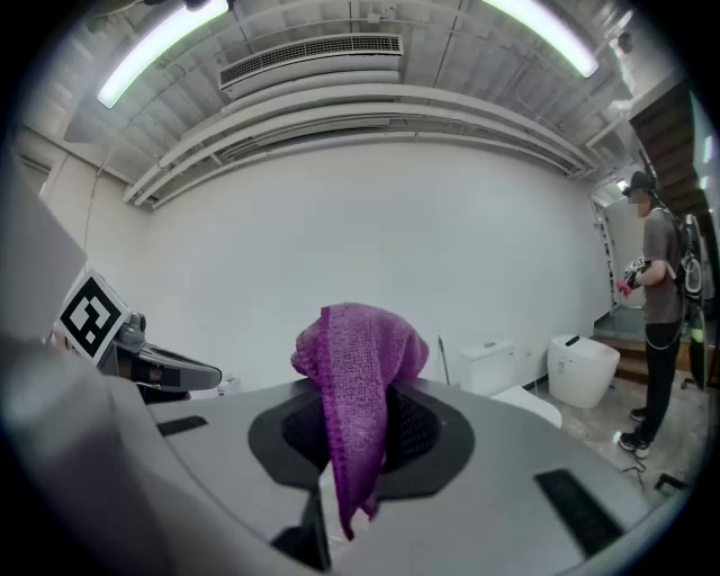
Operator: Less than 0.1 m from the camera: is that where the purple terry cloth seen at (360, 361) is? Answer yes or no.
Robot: yes
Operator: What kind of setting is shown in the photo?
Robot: It is an indoor room with white walls, exposed ceiling pipes and bright strip lights.
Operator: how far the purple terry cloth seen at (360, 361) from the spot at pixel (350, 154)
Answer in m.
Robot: 1.687 m
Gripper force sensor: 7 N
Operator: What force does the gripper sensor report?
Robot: 7 N
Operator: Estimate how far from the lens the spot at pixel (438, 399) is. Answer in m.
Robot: 0.064 m
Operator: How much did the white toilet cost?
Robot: The photo can't tell us that.
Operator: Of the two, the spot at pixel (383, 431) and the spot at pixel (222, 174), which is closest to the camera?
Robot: the spot at pixel (383, 431)
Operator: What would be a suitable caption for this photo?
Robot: A gripper holds up a purple cloth in a white-walled room with toilets and a person standing to the right.
